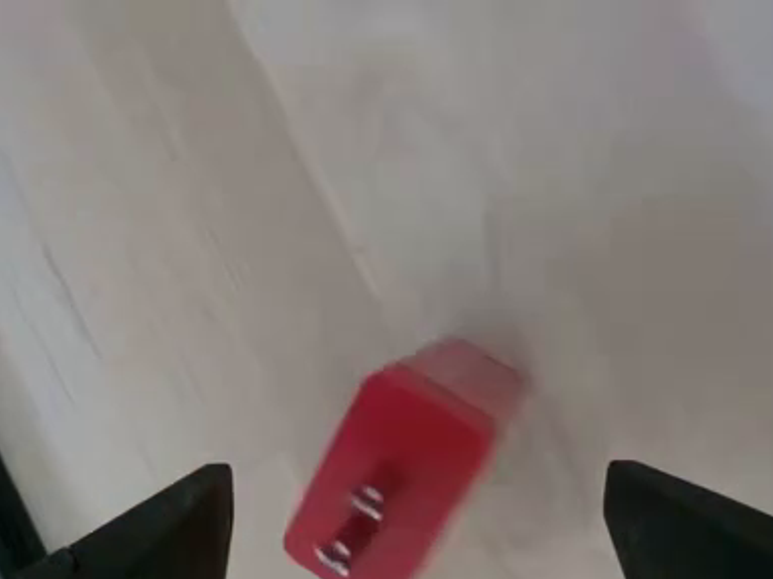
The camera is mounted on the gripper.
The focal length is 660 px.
<question>Is the small red plastic block less than 3.2 centimeters from where the fingers end? Answer yes or no.</question>
<answer>yes</answer>
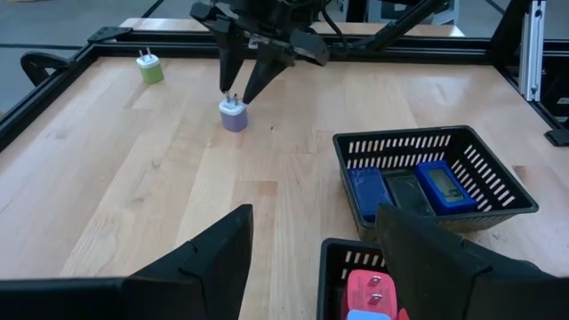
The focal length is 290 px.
<question>Is the green charger less than 20 centimeters from where the fingers end? Answer yes or no.</question>
<answer>no</answer>
